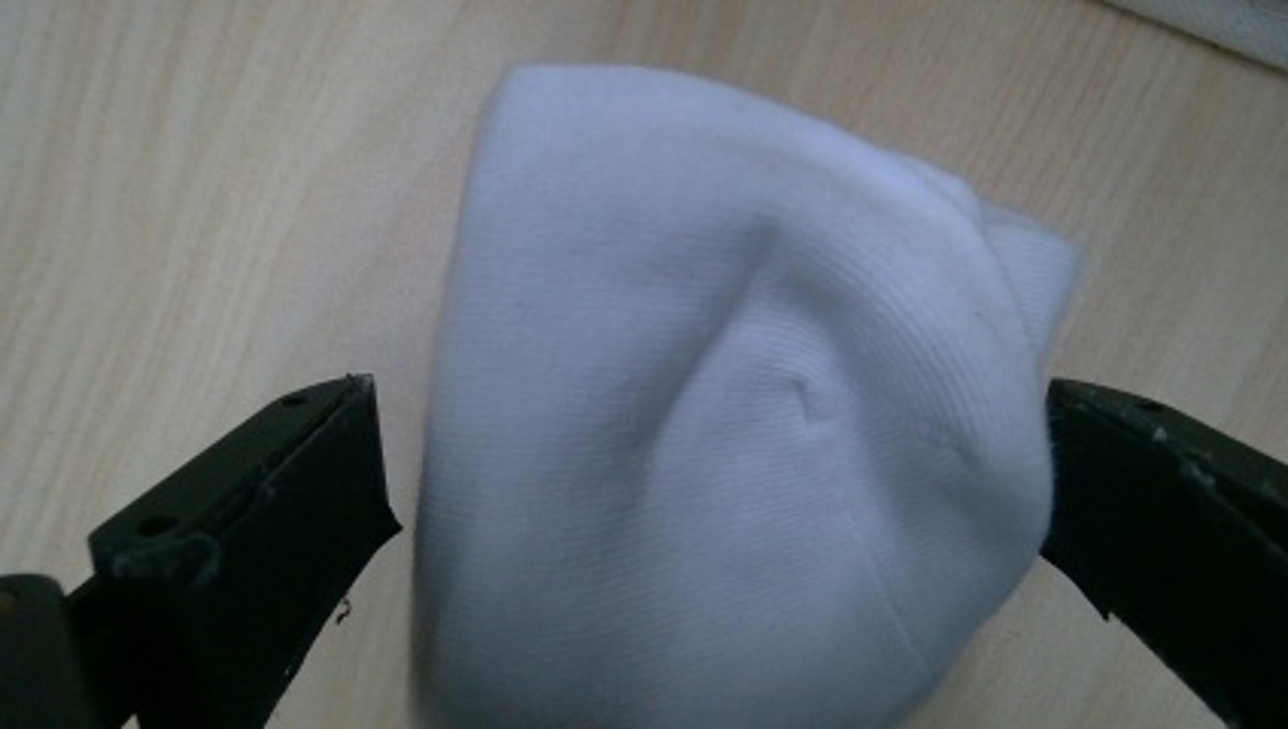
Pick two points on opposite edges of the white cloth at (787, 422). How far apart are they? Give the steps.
Real span ≈ 6.9 cm
Endpoints: (436, 385), (1046, 450)
Span in pixels = √((1046 - 436)² + (450 - 385)²) = 613 px
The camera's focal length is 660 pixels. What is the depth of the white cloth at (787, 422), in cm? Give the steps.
Depth = focal length × real span / span in pixels = 660 × 6.9 / 613 = 7.4 cm
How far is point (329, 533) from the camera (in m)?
0.077
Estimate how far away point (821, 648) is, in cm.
7.8
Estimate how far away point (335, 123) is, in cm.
12.0
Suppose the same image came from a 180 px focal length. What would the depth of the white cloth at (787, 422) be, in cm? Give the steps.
Depth = focal length × real span / span in pixels = 180 × 6.9 / 613 = 2.0 cm
